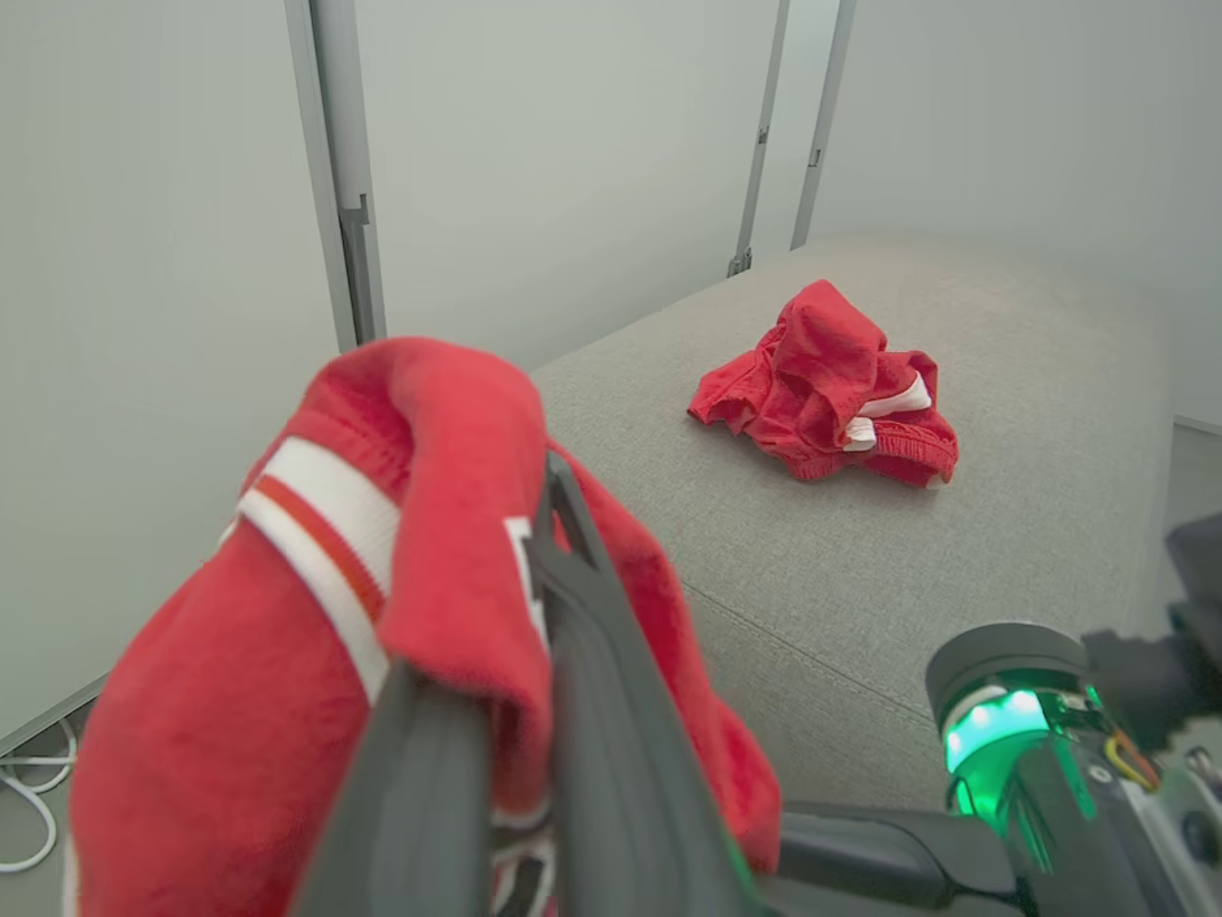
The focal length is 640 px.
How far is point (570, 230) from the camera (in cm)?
104.3
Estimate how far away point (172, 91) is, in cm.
54.4
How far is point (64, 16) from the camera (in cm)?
46.7
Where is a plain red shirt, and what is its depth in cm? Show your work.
Pixel: (823, 389)
Edges: (756, 346), (937, 481)
Apparent size = √((937 - 756)² + (481 - 346)²) = 226 px
Actual size ≈ 16.4 cm
Distance from the camera = focal length × actual size / apparent size = 640 × 16.4 / 226 = 46.4 cm
